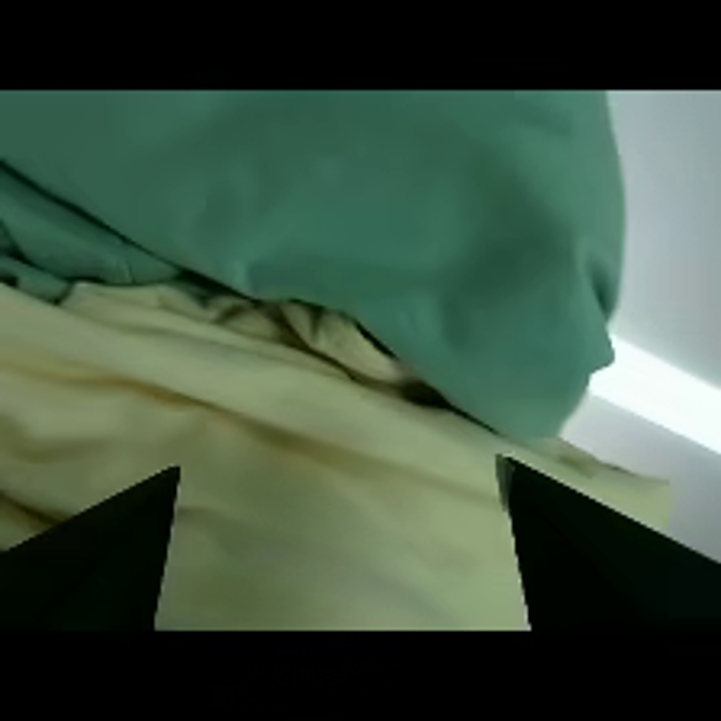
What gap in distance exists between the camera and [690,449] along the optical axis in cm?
30.3

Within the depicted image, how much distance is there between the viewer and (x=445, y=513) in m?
0.29

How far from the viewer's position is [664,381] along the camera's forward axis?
0.30 m

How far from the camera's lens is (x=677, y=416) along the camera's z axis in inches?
11.87

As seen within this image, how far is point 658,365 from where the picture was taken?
11.79 inches

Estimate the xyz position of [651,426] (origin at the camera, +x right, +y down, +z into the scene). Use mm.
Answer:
(123, 21, 301)

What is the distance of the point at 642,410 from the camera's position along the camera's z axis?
30.0cm

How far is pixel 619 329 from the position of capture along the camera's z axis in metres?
0.30

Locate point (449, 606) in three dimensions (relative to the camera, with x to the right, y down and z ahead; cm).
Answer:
(4.3, 8.9, 29.3)

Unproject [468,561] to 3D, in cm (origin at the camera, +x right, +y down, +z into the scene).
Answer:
(5.0, 7.2, 29.5)

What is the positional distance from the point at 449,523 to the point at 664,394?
9.8 centimetres

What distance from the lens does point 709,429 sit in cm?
30.3

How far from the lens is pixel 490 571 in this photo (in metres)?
0.30
